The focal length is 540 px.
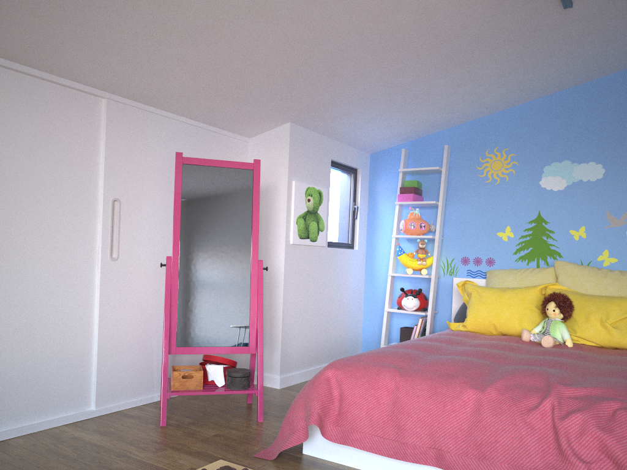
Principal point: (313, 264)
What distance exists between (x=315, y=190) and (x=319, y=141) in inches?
14.7

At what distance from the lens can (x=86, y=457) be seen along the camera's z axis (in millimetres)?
2376

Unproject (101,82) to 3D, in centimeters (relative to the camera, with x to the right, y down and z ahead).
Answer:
(-110, -94, 281)

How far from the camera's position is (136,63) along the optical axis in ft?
8.77

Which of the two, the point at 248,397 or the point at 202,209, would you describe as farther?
the point at 248,397

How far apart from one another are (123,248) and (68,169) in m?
0.52

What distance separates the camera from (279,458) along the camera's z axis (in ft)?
8.09

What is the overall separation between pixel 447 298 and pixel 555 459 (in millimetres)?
2516

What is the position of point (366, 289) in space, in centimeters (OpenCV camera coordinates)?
(46, 22, 475)

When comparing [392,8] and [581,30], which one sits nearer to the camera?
[392,8]

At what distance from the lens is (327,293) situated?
4.25 metres

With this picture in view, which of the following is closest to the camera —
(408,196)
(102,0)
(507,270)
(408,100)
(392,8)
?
(102,0)

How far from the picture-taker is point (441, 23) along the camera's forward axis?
2738 millimetres

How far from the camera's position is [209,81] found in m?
2.98

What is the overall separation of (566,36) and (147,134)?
2.47 metres

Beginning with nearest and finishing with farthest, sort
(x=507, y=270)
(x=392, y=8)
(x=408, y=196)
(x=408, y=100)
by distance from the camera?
(x=392, y=8) < (x=408, y=100) < (x=507, y=270) < (x=408, y=196)

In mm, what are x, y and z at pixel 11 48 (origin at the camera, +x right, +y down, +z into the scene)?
(-1332, -956, 2390)

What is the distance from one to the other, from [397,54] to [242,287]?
5.14 ft

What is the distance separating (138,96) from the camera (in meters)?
3.02

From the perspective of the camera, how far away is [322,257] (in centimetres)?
416

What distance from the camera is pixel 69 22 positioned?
89.5 inches

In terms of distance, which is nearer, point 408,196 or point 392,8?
point 392,8

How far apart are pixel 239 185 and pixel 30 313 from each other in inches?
50.8
